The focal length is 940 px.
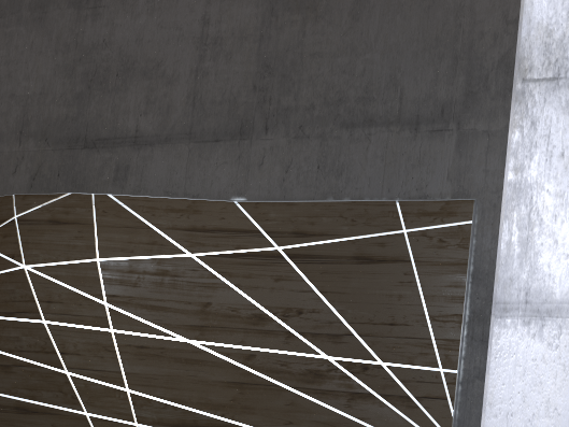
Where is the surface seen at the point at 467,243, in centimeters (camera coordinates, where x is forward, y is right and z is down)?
(499, 97, 16)

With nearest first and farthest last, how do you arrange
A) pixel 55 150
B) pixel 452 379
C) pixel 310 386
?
pixel 452 379, pixel 310 386, pixel 55 150

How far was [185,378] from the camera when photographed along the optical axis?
5.45 meters

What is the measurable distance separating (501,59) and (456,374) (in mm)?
1730

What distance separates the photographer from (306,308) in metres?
5.31

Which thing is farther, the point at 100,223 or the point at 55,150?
the point at 55,150

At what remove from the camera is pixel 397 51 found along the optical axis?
555cm

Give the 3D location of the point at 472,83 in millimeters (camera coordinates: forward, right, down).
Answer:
(5273, 1029, -700)

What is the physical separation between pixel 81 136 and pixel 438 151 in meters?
2.48

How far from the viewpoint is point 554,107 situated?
1418 millimetres

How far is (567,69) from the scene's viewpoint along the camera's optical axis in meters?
1.43

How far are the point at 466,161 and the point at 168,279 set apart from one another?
6.10ft

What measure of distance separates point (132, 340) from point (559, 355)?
451 centimetres

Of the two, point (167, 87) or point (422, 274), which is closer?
point (422, 274)

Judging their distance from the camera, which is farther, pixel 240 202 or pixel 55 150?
pixel 55 150

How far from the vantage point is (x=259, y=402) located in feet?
17.1

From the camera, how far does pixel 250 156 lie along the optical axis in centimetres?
580

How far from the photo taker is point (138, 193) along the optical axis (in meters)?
6.11

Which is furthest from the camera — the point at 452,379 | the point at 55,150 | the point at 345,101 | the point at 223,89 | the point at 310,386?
the point at 55,150

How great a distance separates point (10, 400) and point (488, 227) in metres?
3.17

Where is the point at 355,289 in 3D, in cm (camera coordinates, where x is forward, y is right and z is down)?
(521, 39, 42)

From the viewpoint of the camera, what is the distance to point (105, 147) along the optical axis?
632 centimetres

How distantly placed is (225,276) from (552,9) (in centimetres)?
419
